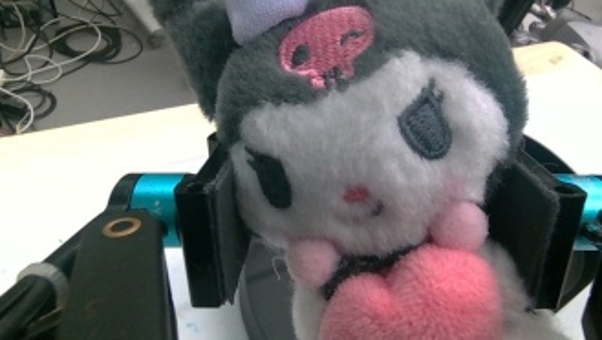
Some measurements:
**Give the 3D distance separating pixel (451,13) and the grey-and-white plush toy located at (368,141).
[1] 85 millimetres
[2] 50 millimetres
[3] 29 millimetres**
[3]

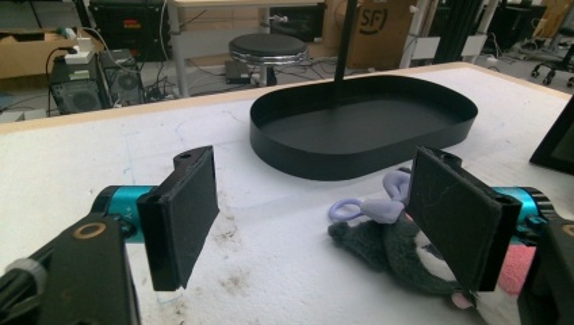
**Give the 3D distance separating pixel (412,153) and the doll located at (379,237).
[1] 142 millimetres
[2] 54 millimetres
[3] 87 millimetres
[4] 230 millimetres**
[1]

